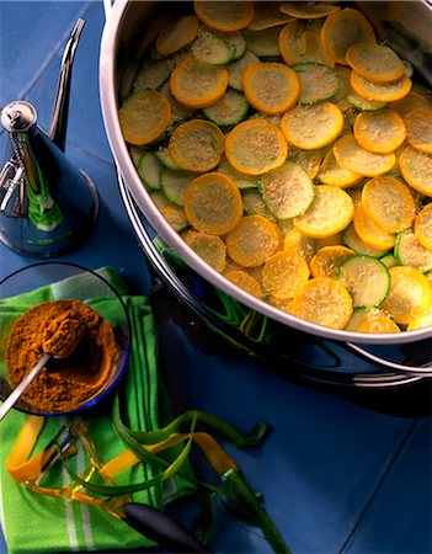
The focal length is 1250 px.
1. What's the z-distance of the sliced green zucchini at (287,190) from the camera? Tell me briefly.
Somewhere near 916 mm.
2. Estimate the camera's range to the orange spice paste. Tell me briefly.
About 972 mm.
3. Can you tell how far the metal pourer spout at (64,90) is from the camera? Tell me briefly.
The metal pourer spout at (64,90) sits about 932 mm away.
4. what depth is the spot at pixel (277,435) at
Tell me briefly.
It's roughly 1007 mm from the lens.
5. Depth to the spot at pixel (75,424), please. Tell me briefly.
I'd say 986 mm.
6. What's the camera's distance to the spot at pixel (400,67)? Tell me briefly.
951 mm or so.
